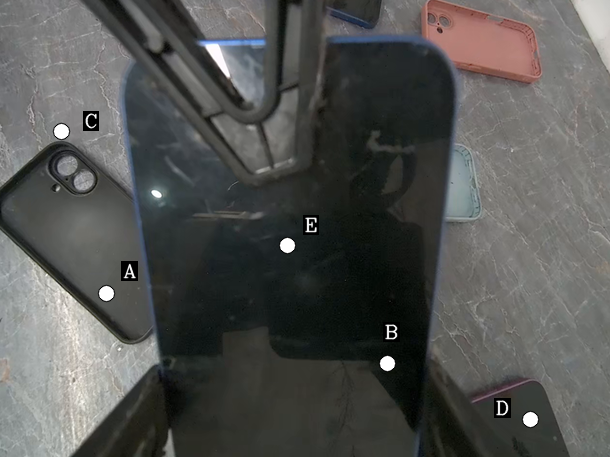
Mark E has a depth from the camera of 7.7 cm.
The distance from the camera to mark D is 29.2 cm.
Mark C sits 25.5 cm from the camera.
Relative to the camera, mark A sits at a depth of 24.2 cm.
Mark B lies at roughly 8.9 cm from the camera.
